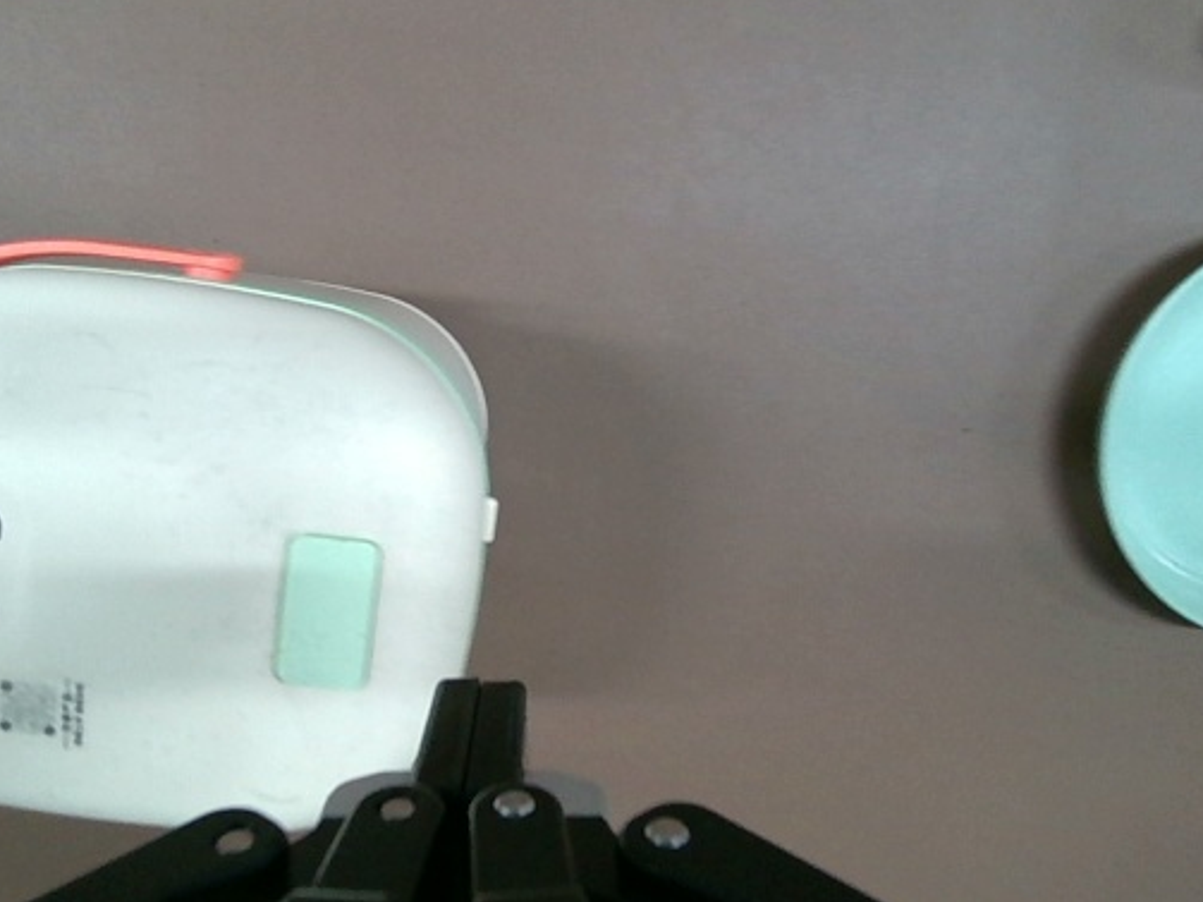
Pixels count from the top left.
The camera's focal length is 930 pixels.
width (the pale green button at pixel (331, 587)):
0.026 metres.
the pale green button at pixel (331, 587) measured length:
0.042 metres.
